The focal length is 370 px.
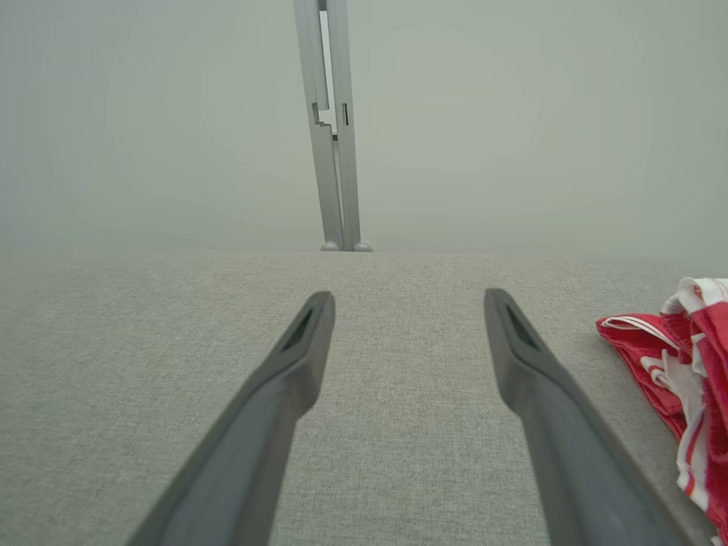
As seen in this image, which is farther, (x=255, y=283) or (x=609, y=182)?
(x=609, y=182)

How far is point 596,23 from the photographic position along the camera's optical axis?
20.68 inches

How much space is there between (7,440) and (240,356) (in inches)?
5.78

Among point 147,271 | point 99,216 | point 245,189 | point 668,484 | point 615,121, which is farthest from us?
point 99,216

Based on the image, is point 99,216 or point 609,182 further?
point 99,216

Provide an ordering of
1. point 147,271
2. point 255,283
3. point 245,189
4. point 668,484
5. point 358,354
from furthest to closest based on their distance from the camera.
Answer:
1. point 245,189
2. point 147,271
3. point 255,283
4. point 358,354
5. point 668,484

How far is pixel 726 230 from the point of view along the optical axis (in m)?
0.64

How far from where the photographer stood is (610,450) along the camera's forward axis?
5.9 centimetres

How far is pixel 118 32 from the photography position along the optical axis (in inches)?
25.25

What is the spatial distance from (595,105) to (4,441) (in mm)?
791

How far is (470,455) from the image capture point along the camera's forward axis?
21.4 centimetres

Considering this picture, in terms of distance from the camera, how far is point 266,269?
422mm

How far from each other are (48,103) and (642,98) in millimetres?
1057

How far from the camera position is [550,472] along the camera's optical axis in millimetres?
63

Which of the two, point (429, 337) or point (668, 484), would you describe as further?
point (429, 337)

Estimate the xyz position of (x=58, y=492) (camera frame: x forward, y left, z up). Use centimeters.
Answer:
(21.2, 16.9, -12.2)

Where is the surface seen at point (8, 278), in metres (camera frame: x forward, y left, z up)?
(0.440, 0.403, -0.006)

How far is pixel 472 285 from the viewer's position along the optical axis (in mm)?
373

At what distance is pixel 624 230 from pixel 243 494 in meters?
0.81

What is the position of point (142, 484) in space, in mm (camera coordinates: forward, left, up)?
(213, 122, -117)

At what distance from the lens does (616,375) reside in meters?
0.26

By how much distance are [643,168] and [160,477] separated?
2.561 feet

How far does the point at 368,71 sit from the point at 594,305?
502 mm
